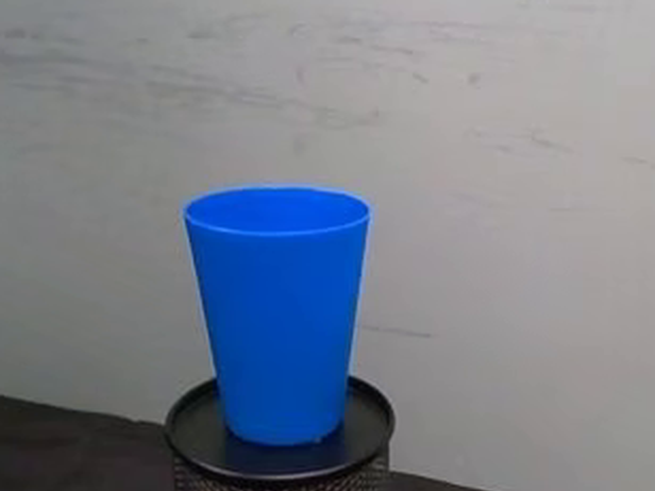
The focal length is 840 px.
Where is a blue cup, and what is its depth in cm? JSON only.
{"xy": [279, 254], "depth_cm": 26.1}
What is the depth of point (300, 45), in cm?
68.4
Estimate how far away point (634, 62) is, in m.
0.63
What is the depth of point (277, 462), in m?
0.29
